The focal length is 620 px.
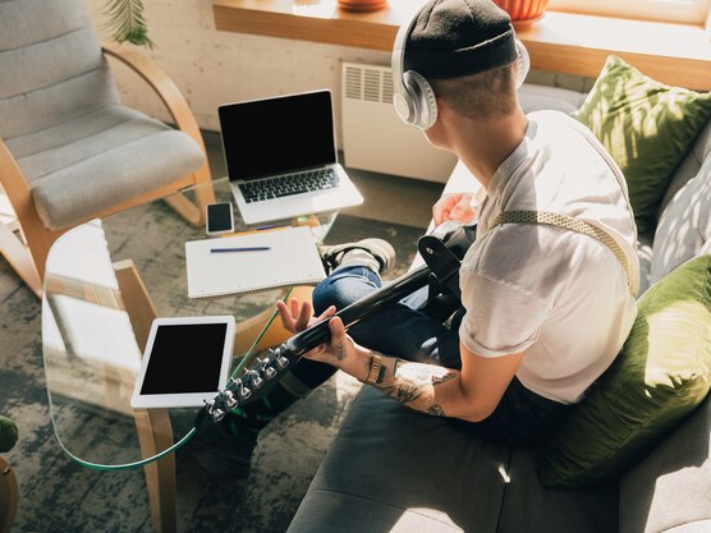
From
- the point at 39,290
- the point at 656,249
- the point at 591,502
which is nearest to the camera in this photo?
the point at 591,502

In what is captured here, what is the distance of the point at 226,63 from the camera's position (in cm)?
294

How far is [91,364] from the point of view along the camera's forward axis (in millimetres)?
1487

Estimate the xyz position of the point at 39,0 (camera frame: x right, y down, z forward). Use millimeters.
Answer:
(-1199, -1008, 2396)

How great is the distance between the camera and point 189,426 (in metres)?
1.31

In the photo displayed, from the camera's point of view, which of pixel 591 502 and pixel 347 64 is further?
pixel 347 64

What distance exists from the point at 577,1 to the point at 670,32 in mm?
398

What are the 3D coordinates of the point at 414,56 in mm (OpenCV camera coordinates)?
(103, -364, 1079)

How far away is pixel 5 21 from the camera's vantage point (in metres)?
2.35

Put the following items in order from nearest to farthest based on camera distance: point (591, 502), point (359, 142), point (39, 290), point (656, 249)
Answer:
point (591, 502) < point (656, 249) < point (39, 290) < point (359, 142)

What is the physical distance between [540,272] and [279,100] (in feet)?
3.57

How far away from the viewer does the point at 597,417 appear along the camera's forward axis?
3.79ft

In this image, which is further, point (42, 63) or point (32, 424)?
point (42, 63)

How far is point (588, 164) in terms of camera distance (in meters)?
1.14

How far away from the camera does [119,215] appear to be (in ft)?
6.16

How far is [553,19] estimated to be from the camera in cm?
251

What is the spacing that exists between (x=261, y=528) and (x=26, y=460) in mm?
705

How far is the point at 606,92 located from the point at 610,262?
3.44ft

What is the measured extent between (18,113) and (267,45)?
1064 millimetres

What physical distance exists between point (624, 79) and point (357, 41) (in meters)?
1.07

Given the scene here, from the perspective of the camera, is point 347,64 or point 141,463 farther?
point 347,64

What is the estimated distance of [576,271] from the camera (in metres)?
1.00

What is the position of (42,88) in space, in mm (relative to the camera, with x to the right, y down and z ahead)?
(-1228, -699, 2485)
